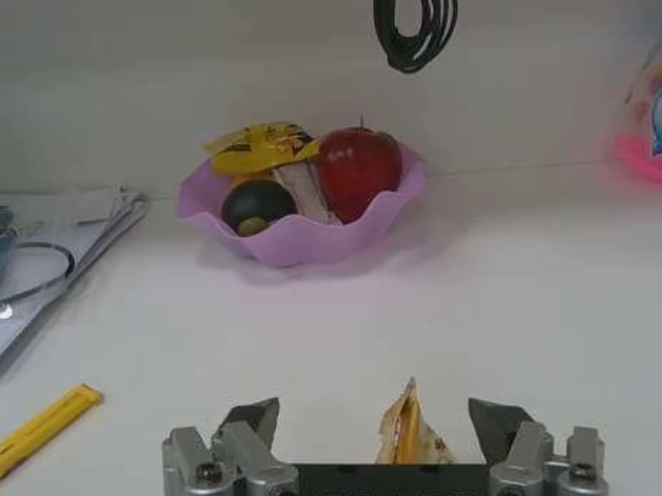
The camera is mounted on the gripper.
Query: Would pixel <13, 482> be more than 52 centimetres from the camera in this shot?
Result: no
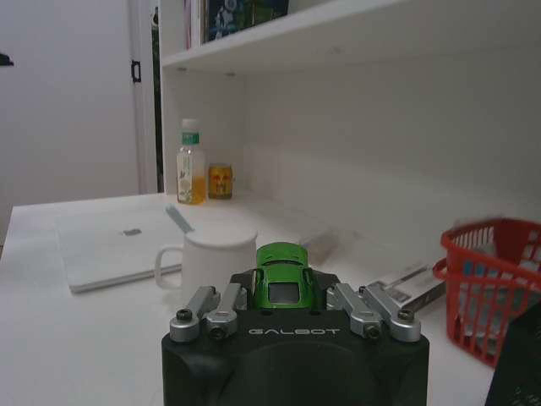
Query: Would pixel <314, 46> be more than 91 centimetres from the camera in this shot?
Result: no
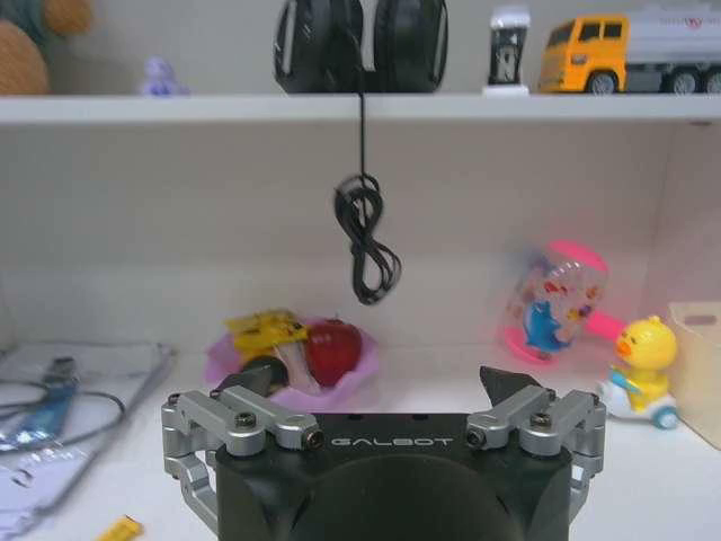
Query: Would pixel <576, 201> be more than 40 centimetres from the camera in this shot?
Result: yes
